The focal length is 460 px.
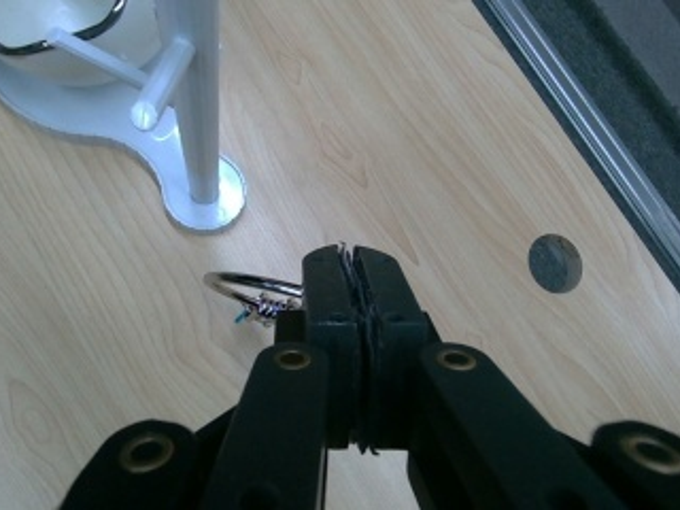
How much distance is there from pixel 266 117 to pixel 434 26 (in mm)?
173

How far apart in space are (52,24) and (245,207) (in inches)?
7.13

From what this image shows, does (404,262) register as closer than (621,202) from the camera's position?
Yes

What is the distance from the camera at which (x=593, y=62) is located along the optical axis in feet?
3.956

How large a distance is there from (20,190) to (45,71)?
88mm

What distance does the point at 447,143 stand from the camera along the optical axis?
0.385 metres

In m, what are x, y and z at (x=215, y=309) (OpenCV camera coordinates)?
(-0.087, 0.038, 0.315)

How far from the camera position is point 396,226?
0.361 meters

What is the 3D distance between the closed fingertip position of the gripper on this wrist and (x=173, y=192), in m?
0.234

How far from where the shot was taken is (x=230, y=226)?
1.061 feet

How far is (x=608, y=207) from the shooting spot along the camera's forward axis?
41.4 cm

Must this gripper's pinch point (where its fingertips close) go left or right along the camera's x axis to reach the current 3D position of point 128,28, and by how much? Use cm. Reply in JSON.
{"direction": "left", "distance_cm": 12.1}

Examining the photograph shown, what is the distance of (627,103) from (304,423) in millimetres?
1419

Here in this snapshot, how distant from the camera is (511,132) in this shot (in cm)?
40.2

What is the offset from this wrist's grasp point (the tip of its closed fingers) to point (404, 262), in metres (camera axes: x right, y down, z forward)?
(0.048, -0.001, 0.245)

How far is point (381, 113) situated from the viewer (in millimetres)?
376

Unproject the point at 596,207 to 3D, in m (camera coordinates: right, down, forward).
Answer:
(0.218, -0.041, 0.410)

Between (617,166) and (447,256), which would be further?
(617,166)

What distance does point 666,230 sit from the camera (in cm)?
116.8

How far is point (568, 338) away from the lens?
0.380 metres

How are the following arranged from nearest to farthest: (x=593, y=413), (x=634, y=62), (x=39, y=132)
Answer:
(x=39, y=132)
(x=593, y=413)
(x=634, y=62)

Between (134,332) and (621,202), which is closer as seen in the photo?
(134,332)

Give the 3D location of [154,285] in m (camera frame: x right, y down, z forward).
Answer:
(-0.127, 0.021, 0.307)

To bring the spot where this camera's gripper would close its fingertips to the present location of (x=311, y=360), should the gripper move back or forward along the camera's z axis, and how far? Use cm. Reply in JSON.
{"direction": "back", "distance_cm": 4.2}

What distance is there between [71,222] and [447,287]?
276mm

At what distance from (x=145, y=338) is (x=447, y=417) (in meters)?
0.280

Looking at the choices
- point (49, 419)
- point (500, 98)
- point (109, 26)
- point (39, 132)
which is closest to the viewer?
point (109, 26)
